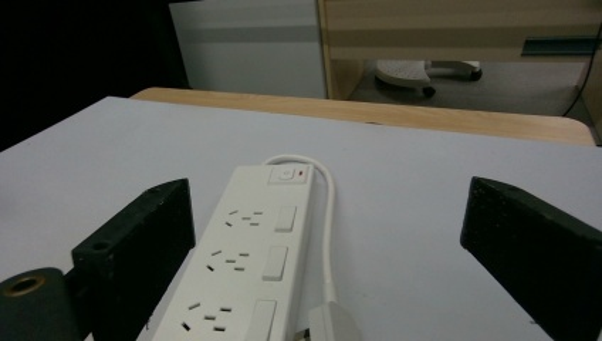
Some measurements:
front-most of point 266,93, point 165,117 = Point 165,117.
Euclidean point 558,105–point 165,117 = 1702 mm.
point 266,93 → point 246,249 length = 1498 mm.
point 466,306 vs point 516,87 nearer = Point 466,306.
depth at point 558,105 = 1422 mm.
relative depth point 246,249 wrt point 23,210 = -126 mm.
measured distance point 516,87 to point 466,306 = 1824 mm.
